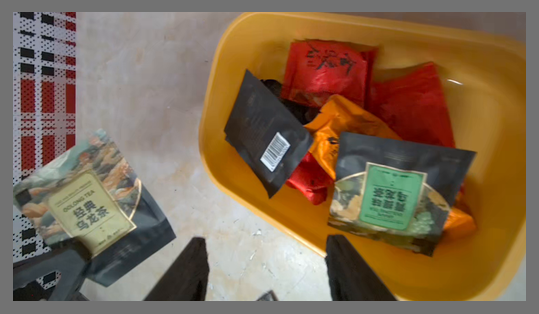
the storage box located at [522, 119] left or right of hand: right
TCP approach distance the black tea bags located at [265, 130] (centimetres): 13.0
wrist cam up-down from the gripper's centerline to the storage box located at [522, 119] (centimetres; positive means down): -1.9
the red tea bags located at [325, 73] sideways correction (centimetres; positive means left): -5.4
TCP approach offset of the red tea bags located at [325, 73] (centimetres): 14.4
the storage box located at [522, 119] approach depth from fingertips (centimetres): 8.2
